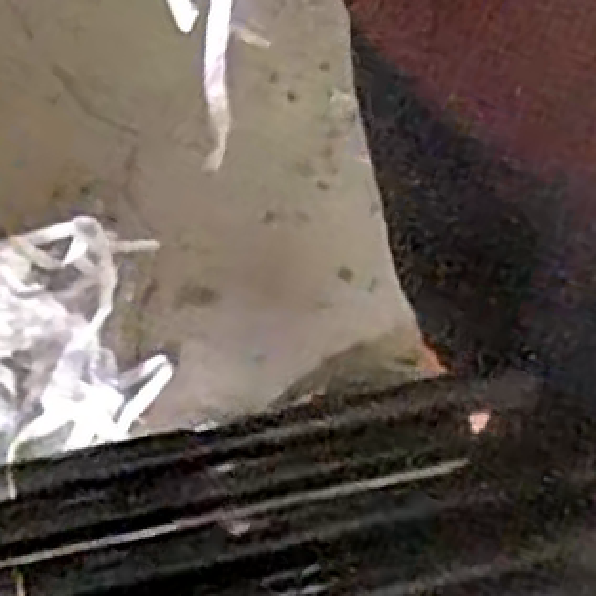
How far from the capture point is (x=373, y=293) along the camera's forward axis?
1368 millimetres

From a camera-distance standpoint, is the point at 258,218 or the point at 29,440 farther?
the point at 258,218

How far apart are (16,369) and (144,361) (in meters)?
0.136

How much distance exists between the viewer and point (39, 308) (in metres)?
1.327

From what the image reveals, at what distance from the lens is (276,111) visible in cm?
147.5

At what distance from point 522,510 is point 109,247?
2.852ft

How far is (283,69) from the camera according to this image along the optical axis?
4.880 ft

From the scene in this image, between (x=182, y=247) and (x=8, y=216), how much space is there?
0.215 m

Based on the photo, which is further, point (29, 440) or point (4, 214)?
point (4, 214)

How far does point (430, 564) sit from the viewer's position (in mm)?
585

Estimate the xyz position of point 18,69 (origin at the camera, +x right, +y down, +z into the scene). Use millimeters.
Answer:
(-356, -290, 1528)

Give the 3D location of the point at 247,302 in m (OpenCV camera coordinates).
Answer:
(-0.056, 0.005, 1.366)

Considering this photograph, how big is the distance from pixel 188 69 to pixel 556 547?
1.030 m

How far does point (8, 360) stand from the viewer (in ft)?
4.257

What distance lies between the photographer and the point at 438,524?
1.957 ft

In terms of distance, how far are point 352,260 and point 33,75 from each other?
47.9cm

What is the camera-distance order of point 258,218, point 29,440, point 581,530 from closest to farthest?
point 581,530
point 29,440
point 258,218

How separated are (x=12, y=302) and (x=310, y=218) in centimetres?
35.3

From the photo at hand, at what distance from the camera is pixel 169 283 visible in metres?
1.370

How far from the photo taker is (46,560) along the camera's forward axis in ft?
1.947

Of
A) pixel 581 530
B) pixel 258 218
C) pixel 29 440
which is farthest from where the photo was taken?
pixel 258 218

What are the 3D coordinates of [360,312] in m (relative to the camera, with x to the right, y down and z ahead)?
(0.067, 0.015, 1.354)
